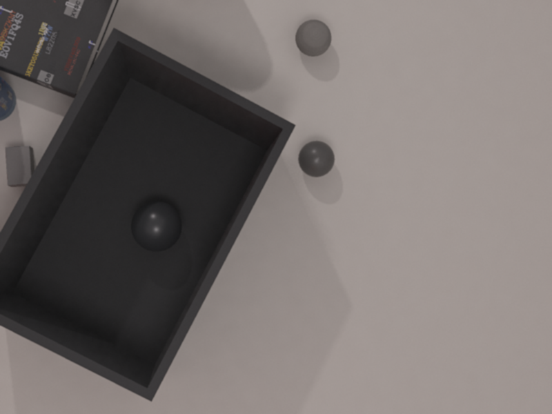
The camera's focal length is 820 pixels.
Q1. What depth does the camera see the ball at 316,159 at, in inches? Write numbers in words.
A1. Thirty-seven inches

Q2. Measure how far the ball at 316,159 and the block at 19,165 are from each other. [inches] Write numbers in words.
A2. Thirteen inches

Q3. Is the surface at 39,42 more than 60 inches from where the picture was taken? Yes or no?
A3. No

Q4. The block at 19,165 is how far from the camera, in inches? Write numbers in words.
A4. Thirty-six inches

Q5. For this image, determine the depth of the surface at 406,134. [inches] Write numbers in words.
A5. Thirty-nine inches

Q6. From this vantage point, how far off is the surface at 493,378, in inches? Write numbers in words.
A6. Thirty-nine inches

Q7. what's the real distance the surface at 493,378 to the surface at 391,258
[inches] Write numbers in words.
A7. Seven inches

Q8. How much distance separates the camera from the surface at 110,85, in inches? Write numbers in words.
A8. Thirty-four inches

